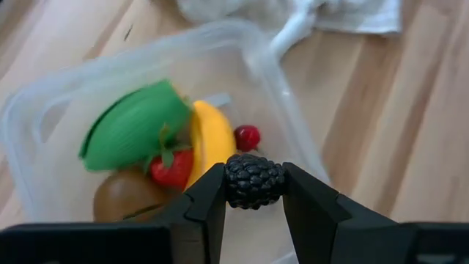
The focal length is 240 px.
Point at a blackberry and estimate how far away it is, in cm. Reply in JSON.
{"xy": [254, 180], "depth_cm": 9.1}
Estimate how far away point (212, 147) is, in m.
0.183
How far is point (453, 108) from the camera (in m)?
0.254
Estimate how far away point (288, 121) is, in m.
0.230
